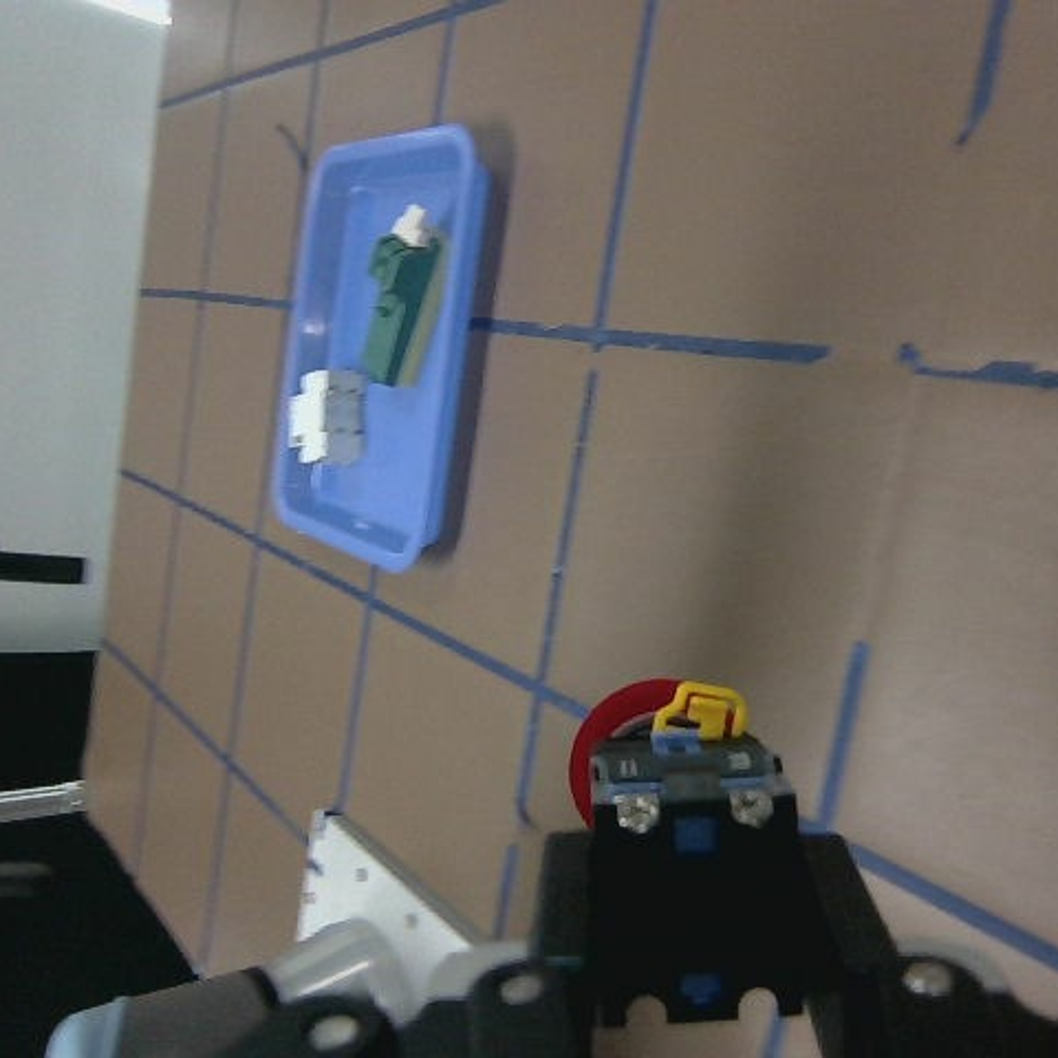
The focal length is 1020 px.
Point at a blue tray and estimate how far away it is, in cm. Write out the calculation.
Location: (378, 505)
Edges: (349, 552), (406, 133)
Size in pixels = √((406 - 349)² + (552 - 133)²) = 423 px
True size ≈ 35.4 cm
Distance from the camera = focal length · true size / size in pixels = 1020 · 35.4 / 423 = 85.4 cm
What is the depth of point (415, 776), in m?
0.843
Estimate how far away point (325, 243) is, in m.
0.952
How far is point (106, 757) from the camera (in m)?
1.488
